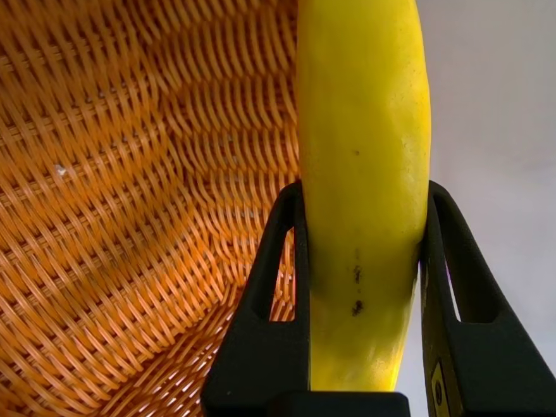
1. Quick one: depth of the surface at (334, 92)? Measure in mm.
The camera is 90 millimetres from the surface at (334, 92).
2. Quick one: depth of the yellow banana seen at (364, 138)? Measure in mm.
The camera is 91 millimetres from the yellow banana seen at (364, 138).
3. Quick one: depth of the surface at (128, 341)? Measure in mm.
The camera is 229 millimetres from the surface at (128, 341).
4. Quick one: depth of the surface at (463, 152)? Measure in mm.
The camera is 211 millimetres from the surface at (463, 152).
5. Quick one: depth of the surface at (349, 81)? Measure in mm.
The camera is 88 millimetres from the surface at (349, 81).
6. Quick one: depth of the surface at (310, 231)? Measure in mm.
The camera is 106 millimetres from the surface at (310, 231).
